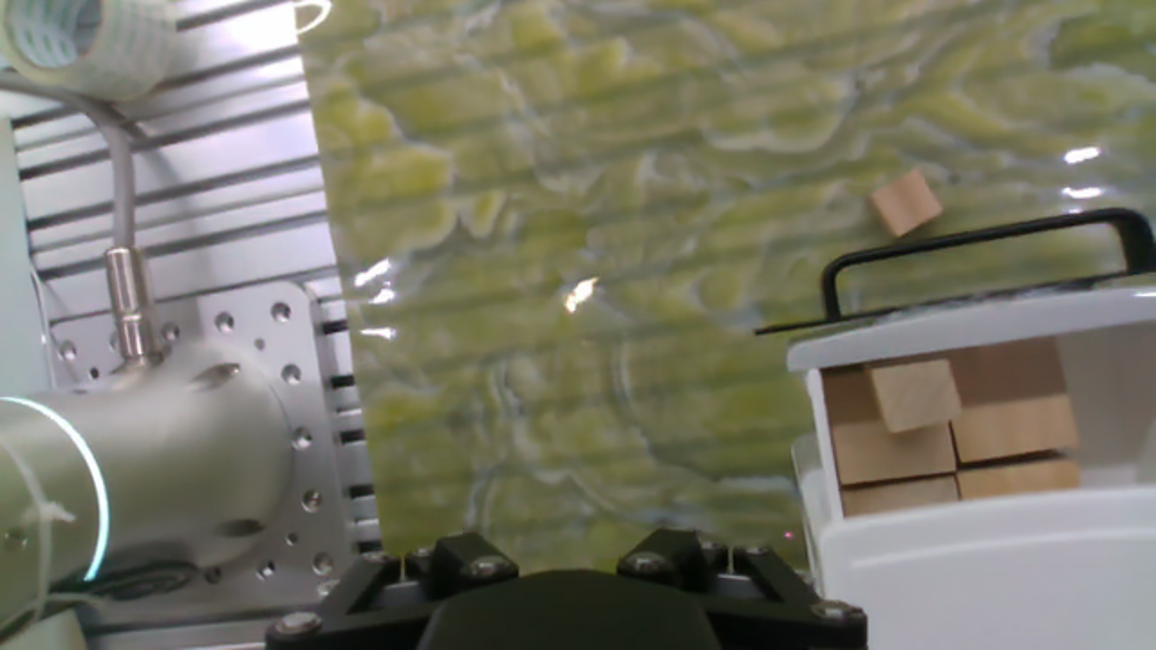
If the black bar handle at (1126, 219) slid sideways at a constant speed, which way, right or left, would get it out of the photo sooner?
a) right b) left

a)

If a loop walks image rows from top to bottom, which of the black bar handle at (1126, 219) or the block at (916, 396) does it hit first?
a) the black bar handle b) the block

a)

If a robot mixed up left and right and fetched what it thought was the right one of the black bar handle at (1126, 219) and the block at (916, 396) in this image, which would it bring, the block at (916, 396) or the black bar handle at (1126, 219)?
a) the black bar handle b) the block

b)

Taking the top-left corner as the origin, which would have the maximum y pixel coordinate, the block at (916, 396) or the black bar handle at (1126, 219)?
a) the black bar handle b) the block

b)

